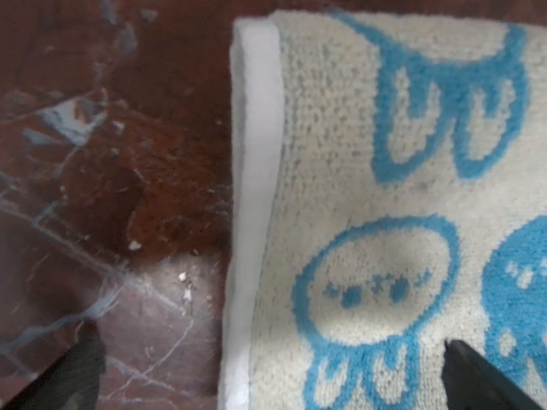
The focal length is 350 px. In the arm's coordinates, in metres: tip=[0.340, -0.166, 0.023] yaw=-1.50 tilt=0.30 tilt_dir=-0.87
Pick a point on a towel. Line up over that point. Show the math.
Towel: pixel (507, 187)
Where the gripper would land: (267, 364)
Gap right in the picture: about 0.063 m
Gap up in the picture: about 0.043 m
Picture right, in the arm's axes = (cos(yaw), sin(yaw)) = (cos(-1.50), sin(-1.50)) = (0.071, -0.997)
Picture up, in the arm's axes = (-sin(yaw), cos(yaw)) = (0.997, 0.071)
Move = gap right * picture right + gap up * picture up = 0.063 * (0.071, -0.997) + 0.043 * (0.997, 0.071) = (0.047, -0.060) m
New position = tip + move = (0.340, -0.166) + (0.047, -0.060) = (0.387, -0.226) m
Length of the move = sqrt(0.047^2 + (-0.060)^2) = 0.076 m
Lined up to begin with (within 0.02 m)? 0.076 >= 0.02, so no
